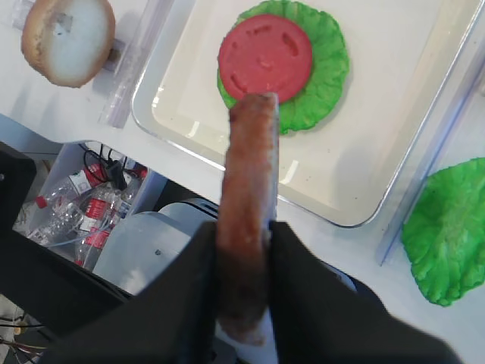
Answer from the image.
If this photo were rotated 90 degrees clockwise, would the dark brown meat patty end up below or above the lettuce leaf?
above
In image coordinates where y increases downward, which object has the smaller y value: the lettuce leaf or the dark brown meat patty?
the lettuce leaf
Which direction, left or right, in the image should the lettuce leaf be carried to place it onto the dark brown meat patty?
left
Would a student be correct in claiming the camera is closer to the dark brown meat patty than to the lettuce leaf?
yes
